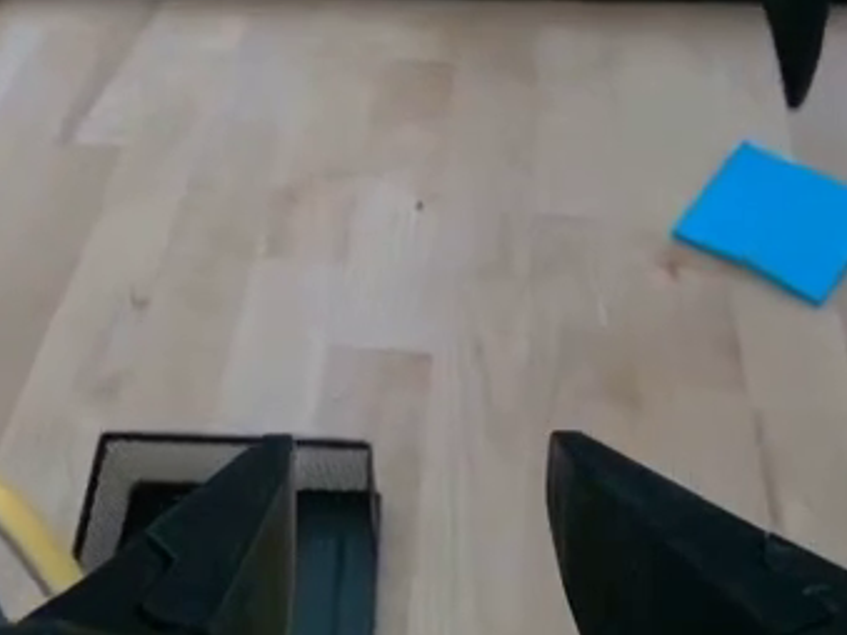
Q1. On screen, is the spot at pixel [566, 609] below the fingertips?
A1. yes

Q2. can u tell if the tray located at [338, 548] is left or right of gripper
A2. left

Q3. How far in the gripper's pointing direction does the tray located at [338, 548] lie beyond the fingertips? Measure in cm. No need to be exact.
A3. 17 centimetres

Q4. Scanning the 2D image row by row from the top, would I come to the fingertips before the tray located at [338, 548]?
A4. yes

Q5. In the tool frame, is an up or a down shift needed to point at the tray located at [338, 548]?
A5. down

